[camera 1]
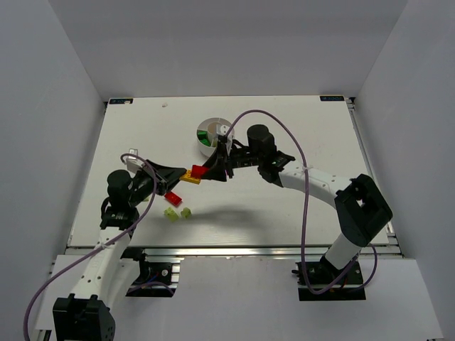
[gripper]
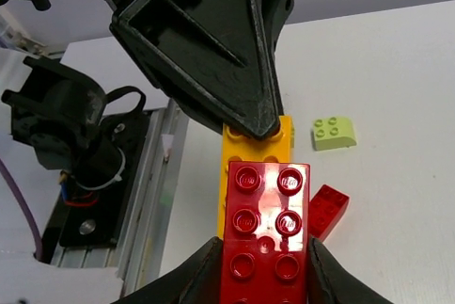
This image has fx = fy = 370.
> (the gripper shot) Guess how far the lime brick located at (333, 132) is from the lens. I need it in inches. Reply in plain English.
The estimated depth of the lime brick located at (333, 132) from the camera is 16.4 inches.
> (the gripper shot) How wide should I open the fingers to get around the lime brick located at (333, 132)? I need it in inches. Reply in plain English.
The span of the lime brick located at (333, 132) from edge to edge is 1.9 inches.
